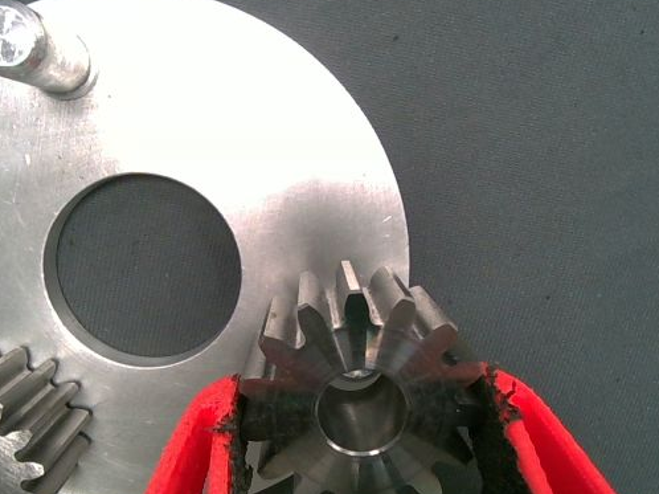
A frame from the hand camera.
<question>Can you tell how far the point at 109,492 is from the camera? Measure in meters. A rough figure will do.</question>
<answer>0.14 meters</answer>
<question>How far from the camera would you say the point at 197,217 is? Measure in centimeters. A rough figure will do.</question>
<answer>14 centimeters</answer>
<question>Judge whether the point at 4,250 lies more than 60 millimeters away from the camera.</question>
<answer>yes</answer>
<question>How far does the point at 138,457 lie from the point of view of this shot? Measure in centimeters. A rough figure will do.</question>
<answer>14 centimeters</answer>
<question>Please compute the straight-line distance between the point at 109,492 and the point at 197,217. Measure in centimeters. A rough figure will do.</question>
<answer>8 centimeters</answer>
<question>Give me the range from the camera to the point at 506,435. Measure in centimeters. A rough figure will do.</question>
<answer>8 centimeters</answer>
